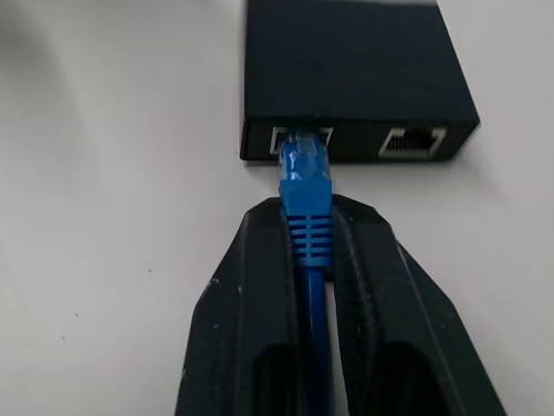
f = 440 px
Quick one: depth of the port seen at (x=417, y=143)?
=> 10.5 cm, roughly.
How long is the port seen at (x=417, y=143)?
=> Best guess, 1.4 cm.
